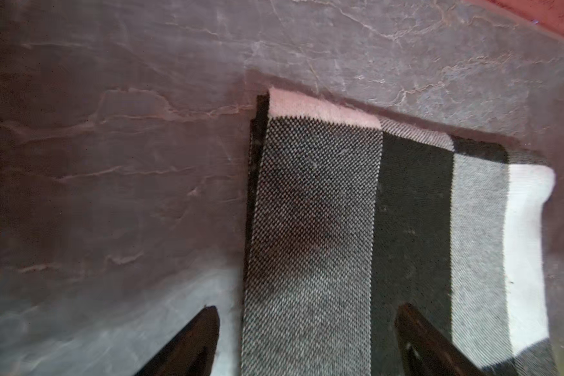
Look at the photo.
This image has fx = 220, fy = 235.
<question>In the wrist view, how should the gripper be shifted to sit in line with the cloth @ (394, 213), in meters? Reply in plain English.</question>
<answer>I'd say 0.06 m right and 0.01 m up.</answer>
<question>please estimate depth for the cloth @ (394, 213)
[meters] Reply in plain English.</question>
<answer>Depth: 0.15 m.</answer>
